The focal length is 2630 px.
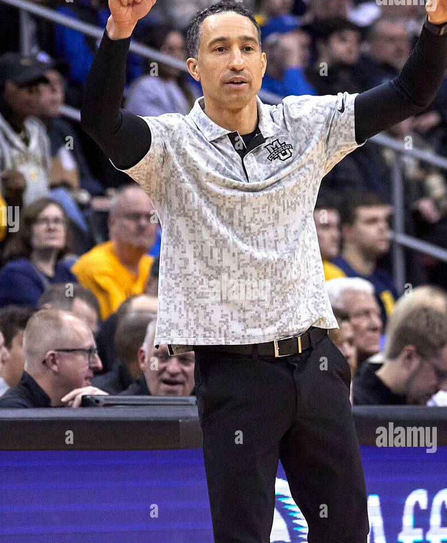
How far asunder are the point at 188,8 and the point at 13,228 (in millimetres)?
6145

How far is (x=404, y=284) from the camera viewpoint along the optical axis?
17494 mm

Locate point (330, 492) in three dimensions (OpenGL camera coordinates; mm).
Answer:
(275, -565, -6744)

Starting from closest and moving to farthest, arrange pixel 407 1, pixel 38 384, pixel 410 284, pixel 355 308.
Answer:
1. pixel 38 384
2. pixel 355 308
3. pixel 410 284
4. pixel 407 1

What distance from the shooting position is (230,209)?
676cm

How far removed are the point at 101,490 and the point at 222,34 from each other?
2292 mm

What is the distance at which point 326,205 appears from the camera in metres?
15.8

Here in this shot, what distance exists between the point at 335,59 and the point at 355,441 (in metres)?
13.0

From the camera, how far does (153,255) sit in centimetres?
1632

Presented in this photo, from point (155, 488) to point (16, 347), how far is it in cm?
312

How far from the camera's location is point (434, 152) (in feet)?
64.0

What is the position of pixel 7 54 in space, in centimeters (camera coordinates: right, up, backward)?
(-138, 139, -1691)

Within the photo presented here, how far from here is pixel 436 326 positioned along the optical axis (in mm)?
11820

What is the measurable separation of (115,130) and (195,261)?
1.47 feet

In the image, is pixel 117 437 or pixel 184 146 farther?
pixel 117 437

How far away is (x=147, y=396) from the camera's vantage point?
9.46 m

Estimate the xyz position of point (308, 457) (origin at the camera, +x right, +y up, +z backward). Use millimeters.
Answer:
(220, -479, -6781)

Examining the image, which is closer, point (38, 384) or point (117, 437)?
point (117, 437)

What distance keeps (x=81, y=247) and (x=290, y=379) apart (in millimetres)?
9624

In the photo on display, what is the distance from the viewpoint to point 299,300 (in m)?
6.80

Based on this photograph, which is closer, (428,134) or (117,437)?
(117,437)

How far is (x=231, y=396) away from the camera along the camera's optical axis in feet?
21.8

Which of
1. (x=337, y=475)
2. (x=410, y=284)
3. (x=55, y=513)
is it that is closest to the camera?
(x=337, y=475)
